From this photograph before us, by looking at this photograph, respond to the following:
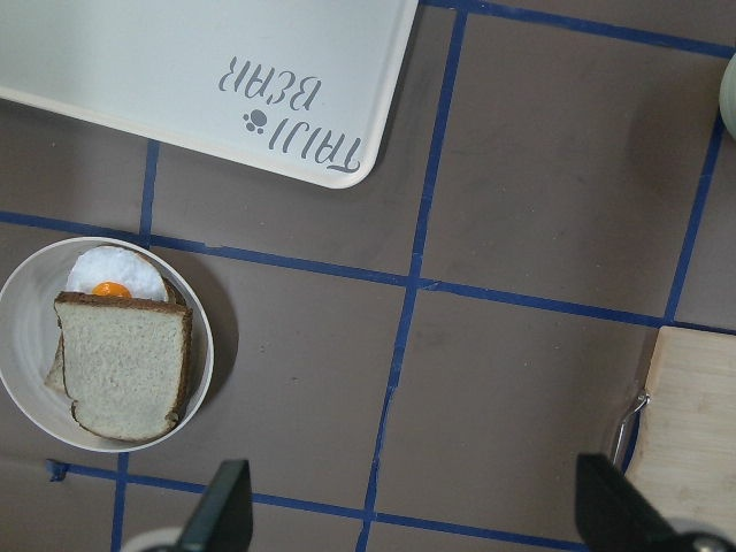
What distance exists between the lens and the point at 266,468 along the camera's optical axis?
1.713 feet

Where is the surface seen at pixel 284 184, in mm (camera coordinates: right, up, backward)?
(-76, 81, -472)

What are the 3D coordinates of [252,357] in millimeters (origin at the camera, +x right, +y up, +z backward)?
(-111, -76, -503)

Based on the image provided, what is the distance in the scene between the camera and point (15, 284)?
468 mm

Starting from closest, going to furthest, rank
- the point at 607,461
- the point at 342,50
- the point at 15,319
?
the point at 607,461, the point at 342,50, the point at 15,319

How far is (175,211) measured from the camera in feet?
1.569

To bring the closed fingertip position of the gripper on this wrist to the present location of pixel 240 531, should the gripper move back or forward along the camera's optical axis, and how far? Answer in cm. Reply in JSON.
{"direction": "back", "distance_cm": 2.5}

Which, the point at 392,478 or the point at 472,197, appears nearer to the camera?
the point at 472,197

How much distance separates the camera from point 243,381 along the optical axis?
1.664 feet

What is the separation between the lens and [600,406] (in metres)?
0.505

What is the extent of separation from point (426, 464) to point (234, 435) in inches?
7.39

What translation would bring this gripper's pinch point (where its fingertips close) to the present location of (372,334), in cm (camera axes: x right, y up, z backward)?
(-1.0, 0.4, -33.5)

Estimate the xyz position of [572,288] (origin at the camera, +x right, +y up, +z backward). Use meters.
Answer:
(0.183, -0.011, -0.485)

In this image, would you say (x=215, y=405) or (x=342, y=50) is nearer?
(x=342, y=50)

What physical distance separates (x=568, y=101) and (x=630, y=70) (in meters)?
0.057

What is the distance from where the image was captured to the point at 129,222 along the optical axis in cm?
48.1

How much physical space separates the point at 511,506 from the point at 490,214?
0.287 m

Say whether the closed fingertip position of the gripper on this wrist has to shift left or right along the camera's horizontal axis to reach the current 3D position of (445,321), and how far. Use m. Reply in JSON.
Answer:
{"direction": "right", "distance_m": 0.057}

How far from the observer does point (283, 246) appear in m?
0.482

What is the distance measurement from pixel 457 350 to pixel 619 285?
157mm

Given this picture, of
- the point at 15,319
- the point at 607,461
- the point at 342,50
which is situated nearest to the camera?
the point at 607,461

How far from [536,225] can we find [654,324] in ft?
0.475

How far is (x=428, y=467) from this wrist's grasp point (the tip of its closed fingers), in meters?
0.383

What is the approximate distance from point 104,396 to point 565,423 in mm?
423

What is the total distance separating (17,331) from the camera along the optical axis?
1.601ft

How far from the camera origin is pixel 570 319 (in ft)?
1.607

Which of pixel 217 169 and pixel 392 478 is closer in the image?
pixel 217 169
